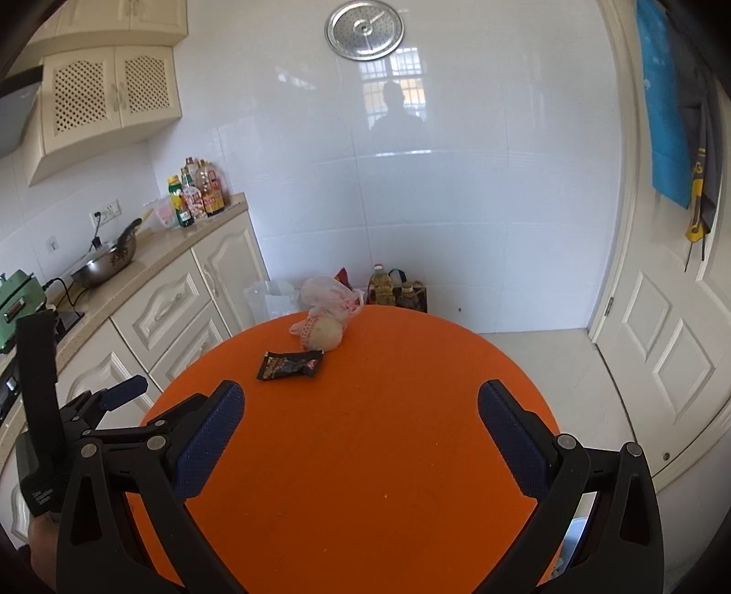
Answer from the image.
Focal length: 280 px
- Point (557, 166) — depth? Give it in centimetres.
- ~81.5 centimetres.
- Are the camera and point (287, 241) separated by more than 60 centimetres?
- Yep.
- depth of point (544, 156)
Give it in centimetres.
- ~81.1 centimetres.
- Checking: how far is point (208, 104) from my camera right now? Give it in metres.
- ~0.896 metres.
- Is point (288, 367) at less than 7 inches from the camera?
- Nope.
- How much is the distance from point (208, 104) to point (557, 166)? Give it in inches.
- ~59.2 inches.
